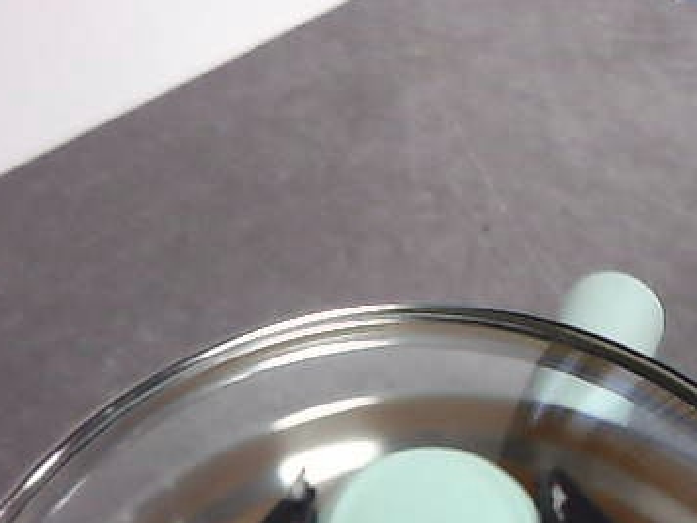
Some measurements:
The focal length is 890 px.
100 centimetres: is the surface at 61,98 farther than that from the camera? No
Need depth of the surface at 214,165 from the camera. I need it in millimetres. About 578 millimetres
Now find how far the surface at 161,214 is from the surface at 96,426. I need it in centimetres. About 37.7 centimetres
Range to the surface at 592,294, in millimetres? About 269 millimetres
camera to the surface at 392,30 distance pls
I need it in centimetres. About 73.0 centimetres
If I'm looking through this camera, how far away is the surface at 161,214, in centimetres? About 53.9 centimetres
